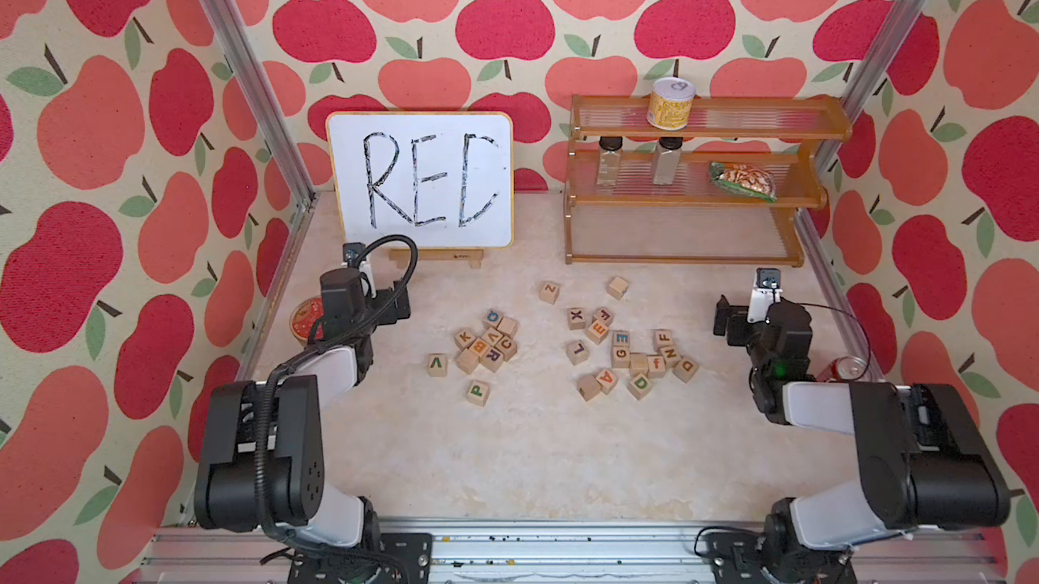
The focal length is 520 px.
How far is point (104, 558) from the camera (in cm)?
68.3
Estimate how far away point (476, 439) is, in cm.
87.5
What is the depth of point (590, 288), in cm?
105.4
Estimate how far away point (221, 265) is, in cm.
93.5
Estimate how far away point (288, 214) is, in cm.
122.0
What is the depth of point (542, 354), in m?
0.968
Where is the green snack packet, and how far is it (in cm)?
(749, 181), 96.5 cm
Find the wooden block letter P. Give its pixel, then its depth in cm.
(476, 392), 88.9 cm
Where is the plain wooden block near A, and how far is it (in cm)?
(588, 387), 90.9 cm
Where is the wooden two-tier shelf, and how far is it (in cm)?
(742, 151), 117.1 cm
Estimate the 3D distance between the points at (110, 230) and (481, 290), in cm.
60.7
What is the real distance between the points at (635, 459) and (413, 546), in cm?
36.6
